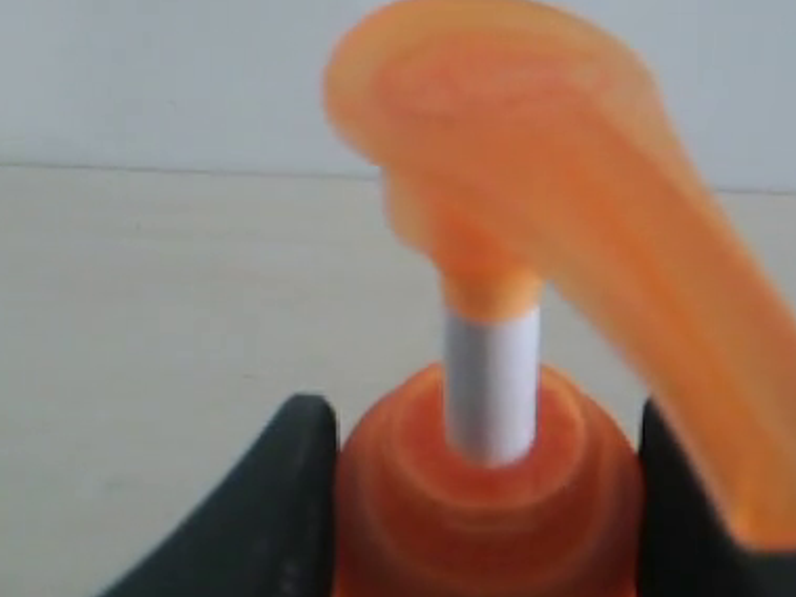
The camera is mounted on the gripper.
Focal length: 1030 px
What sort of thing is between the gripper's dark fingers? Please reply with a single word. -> Pump
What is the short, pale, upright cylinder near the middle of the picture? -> A white pump stem
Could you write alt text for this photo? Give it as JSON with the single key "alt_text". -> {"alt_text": "Close-up of an orange pump top with a long spout, between two dark gripper fingers above a pale surface"}
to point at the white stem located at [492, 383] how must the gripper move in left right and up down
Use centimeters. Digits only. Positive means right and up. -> 0.0, 2.0
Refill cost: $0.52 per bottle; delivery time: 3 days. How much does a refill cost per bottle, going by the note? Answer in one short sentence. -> A refill costs $0.52 per bottle.
